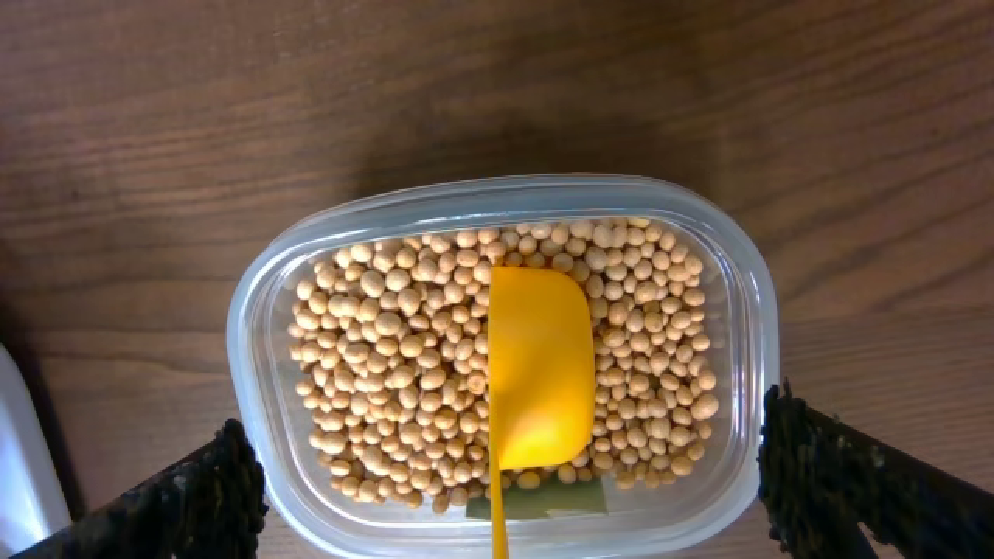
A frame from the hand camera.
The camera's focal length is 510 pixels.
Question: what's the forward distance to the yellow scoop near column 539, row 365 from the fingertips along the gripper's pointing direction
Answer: 2.1 in

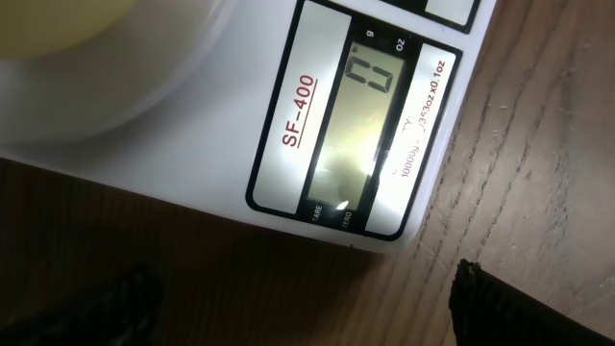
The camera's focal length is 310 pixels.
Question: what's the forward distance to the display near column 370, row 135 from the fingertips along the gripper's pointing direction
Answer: 1.1 in

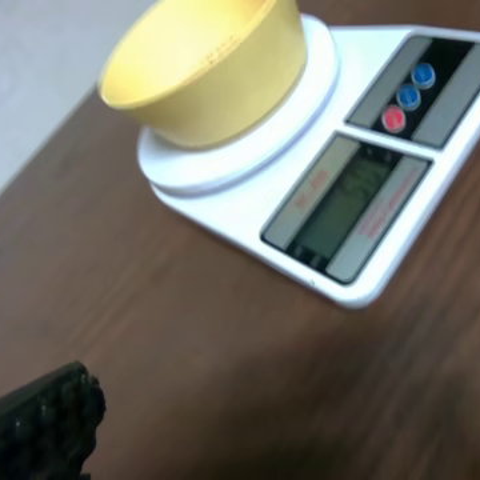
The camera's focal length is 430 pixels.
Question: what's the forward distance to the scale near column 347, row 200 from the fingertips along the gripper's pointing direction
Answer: 4.5 in

